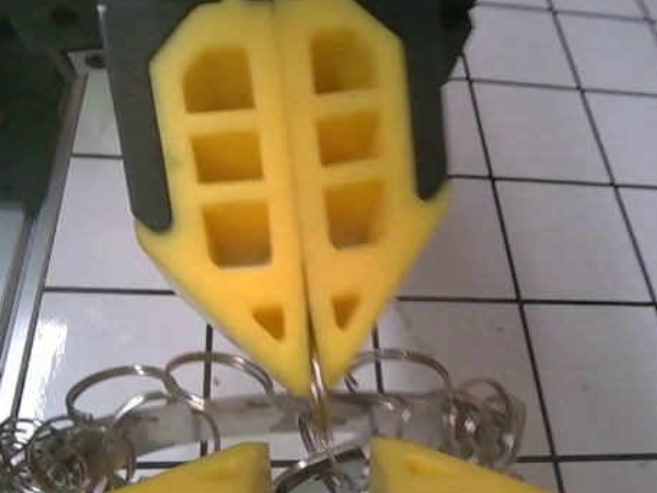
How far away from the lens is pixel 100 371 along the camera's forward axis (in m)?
0.308

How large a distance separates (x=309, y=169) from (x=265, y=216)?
1.1 cm

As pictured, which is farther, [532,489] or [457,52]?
[457,52]

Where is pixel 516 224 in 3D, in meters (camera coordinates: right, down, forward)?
(0.133, -0.016, 0.409)

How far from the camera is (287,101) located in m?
0.088

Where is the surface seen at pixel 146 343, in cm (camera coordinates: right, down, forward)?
(-10.5, 5.6, 32.2)

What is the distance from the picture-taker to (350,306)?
0.093m

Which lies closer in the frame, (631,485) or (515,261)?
(631,485)

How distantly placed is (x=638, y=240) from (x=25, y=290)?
1.364 feet

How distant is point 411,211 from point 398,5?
0.032m

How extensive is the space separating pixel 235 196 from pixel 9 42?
1.071 feet

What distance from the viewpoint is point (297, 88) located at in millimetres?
88

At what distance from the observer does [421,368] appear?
34.2 centimetres

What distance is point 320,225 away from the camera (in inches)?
3.53

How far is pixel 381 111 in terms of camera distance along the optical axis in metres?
0.090

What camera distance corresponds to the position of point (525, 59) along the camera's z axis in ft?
1.642

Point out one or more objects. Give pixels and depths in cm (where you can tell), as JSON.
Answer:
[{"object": "thin wire keyring", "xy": [317, 392]}, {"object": "white tiled floor", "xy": [656, 241], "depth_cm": 42.2}]

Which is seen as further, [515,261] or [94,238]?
[515,261]
